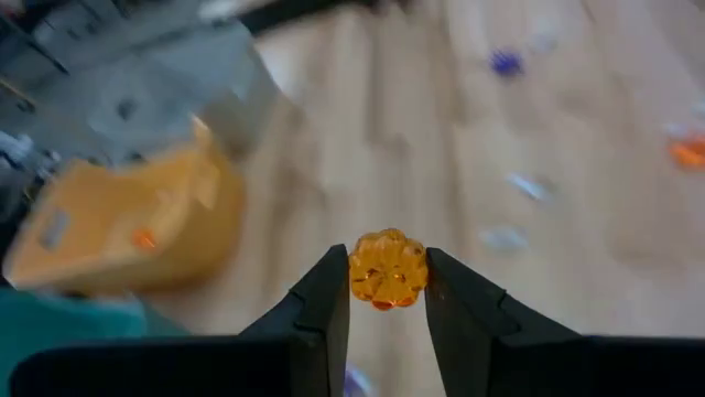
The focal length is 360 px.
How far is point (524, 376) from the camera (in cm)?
5.2
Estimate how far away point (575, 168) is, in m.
0.263
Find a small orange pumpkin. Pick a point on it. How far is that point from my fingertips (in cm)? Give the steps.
Where the fingertips would meet: pixel (388, 264), depth ~ 11.0 cm
Small orange pumpkin: pixel (388, 268), depth ~ 9.7 cm
Ahead = object depth - fingertip depth = 9.7 - 11.0 = -1.3 cm
Right of the fingertips ~ -0.1 cm
Down from the fingertips ~ -0.1 cm
Total distance = sqrt(ahead**2 + right**2 + down**2) = sqrt((-1.3)**2 + (-0.1)**2 + (-0.1)**2) = 1.3 cm
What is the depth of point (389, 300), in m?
0.100
